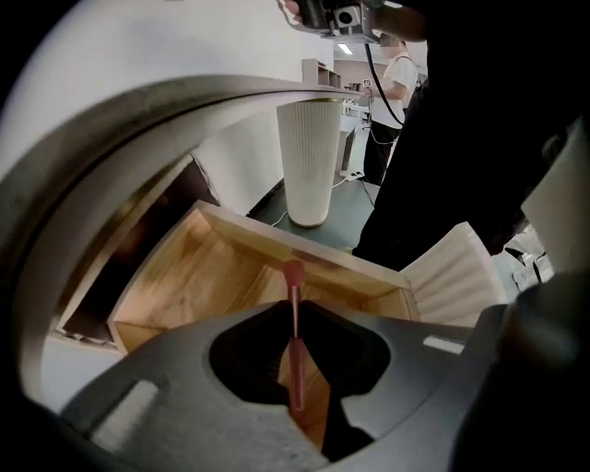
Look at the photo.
What is the distance between the camera and the white ribbed pedestal at [309, 161]?
59.2 cm
depth from camera for the spot at pixel [350, 211]
99.6 cm
Measure the straight-line distance from the white ribbed pedestal at [309, 161] to the green floor at [277, 210].
49.8 cm
How far back from the lens is the green floor at [277, 210]?
102.1 cm
Determine the distance from the spot at pixel [312, 237] to the spot at pixel [327, 135].
58.6 cm
Camera-to-spot at pixel [327, 135] range?
50.2 cm
